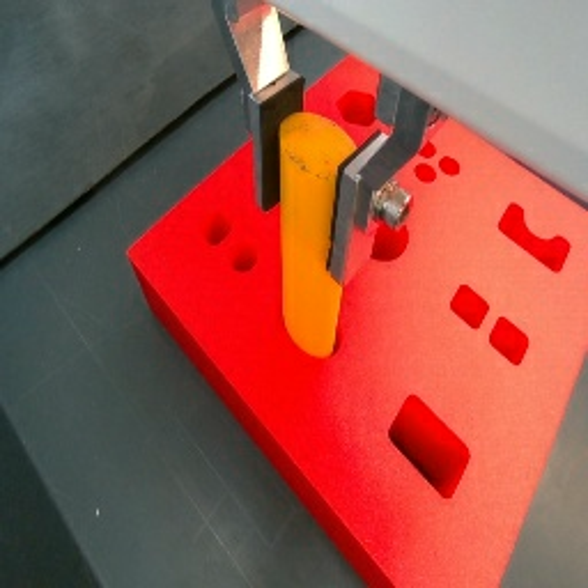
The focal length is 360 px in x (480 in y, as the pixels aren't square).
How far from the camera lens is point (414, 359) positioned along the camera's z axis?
0.197 m

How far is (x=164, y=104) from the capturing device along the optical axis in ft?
1.098

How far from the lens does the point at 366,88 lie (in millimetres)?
282

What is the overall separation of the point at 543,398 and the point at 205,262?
0.645 ft

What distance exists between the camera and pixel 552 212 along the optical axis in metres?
0.243

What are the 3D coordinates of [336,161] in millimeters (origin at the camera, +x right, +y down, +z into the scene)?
(18, -37, 130)

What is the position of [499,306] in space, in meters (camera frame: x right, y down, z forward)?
(0.125, 0.004, 0.211)

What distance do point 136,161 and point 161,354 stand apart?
154 mm

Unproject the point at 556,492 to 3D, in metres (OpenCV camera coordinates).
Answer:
(0.163, 0.089, 0.215)

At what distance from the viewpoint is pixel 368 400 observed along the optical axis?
0.187 metres

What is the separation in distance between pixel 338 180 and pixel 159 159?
257 mm

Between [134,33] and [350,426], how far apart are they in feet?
1.018

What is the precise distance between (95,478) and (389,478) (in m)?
0.171

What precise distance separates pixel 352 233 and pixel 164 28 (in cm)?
29.9

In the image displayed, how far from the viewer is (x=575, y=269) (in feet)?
0.732

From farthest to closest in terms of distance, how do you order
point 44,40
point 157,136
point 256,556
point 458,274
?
point 157,136 → point 44,40 → point 458,274 → point 256,556

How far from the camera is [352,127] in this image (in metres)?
0.268

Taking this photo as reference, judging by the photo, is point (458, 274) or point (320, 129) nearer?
point (320, 129)

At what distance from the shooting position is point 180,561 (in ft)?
0.649

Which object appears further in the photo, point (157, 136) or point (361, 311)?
point (157, 136)

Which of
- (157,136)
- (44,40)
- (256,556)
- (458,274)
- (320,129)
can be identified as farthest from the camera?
(157,136)

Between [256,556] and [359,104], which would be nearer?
[256,556]

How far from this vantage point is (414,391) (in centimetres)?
18.9
